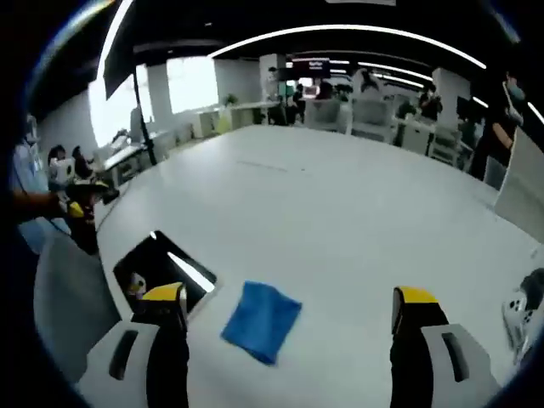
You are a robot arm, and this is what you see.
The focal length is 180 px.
Range to the surface at [228, 262], in centimetres? Round it. Number only.
29
Measure the straight-line distance from the surface at [189, 106] to the surface at [228, 262]. I need it in centimetres. Round it. Number only.
542
If I drew a straight line from the surface at [366, 200] to the surface at [190, 156], how long would it be, in centimetres? Round it. Number only.
81
distance camera the surface at [190, 156]
I need it in centimetres. Round it. Number only.
81
Give me the range from the camera to the surface at [200, 151]. I need it in centimetres. Round it. Number only.
85
Could you figure out which of the surface at [243, 110] and the surface at [366, 200] is farther away?
surface at [243, 110]
